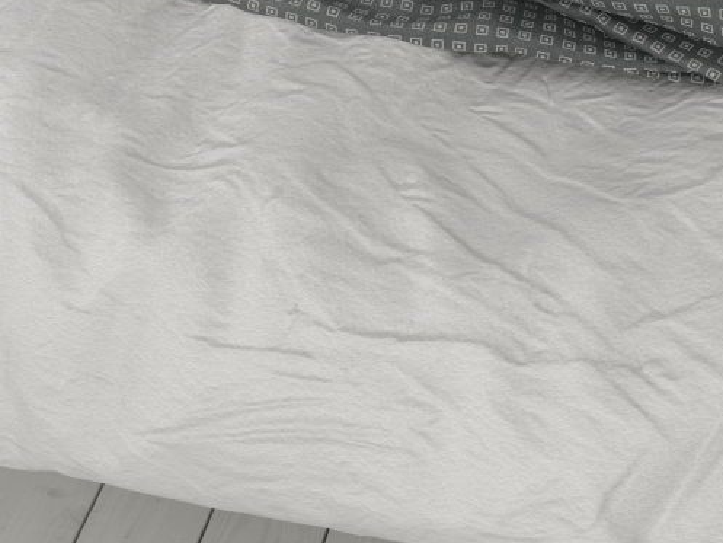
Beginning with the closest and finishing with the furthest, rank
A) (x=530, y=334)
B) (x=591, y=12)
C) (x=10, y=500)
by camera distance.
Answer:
1. (x=530, y=334)
2. (x=591, y=12)
3. (x=10, y=500)

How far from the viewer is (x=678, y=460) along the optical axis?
107cm

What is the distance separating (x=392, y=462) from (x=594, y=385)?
19 centimetres

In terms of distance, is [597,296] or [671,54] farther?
[671,54]

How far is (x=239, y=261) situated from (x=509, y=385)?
0.27m

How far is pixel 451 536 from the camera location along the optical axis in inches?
44.2

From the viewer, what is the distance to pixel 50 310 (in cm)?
119

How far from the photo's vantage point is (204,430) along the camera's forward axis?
117cm

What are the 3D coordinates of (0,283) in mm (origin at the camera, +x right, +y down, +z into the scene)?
(-333, 11, 1212)

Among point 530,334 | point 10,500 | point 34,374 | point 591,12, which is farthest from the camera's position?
point 10,500

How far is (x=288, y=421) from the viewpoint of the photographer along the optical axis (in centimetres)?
114

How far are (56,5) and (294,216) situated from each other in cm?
39

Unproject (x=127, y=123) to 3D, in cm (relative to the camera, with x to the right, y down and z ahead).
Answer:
(-23, -14, 127)

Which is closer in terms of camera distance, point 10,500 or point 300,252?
point 300,252

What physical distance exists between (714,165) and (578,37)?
0.22m

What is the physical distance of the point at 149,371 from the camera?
118cm

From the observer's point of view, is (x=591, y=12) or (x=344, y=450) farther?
(x=591, y=12)

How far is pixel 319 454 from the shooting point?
1.14 m

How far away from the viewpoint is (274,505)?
1179 millimetres

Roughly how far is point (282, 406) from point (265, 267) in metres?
0.13

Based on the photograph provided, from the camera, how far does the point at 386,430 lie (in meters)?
1.12

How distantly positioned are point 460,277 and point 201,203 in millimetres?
252

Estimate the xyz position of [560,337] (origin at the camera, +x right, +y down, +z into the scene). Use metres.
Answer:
(0.17, 0.06, 1.11)
